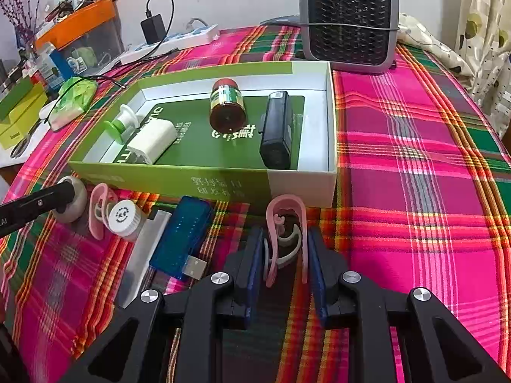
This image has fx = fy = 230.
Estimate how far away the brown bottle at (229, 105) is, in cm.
18.9
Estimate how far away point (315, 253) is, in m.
0.09
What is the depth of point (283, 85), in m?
0.23
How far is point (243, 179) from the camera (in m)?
0.13
